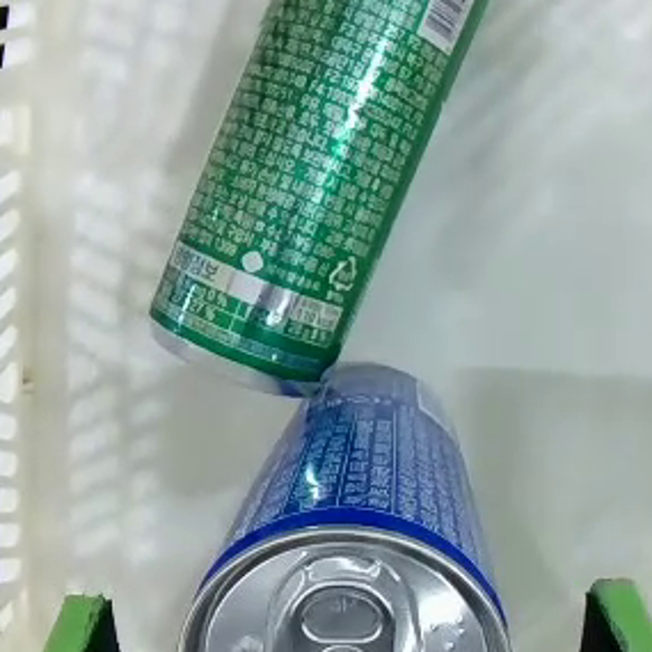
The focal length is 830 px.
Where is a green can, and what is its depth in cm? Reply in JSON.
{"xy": [326, 113], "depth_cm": 18.6}
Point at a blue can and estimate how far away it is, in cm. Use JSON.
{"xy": [344, 650], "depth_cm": 12.0}
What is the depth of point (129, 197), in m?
0.238
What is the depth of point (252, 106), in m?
0.191
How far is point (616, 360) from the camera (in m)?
0.241
